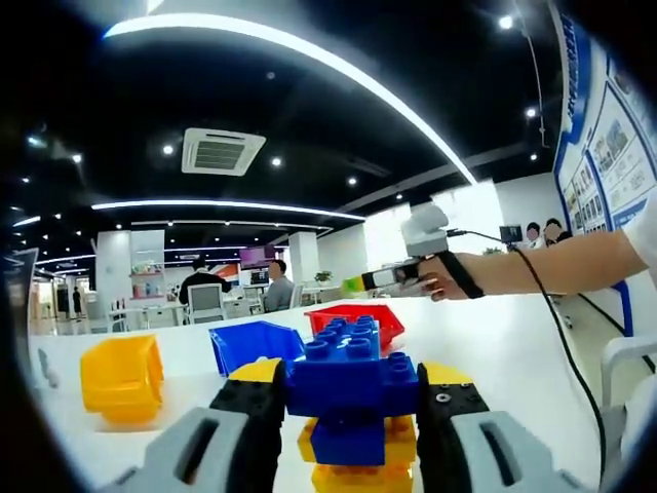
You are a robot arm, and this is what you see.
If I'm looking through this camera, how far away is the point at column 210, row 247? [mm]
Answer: approx. 5283 mm
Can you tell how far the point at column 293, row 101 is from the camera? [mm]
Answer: approx. 1850 mm
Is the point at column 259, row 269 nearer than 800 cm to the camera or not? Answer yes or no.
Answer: yes
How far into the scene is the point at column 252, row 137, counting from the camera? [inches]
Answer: approx. 74.8 in
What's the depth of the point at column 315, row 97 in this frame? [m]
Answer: approx. 1.853 m
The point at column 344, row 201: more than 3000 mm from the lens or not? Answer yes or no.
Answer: yes
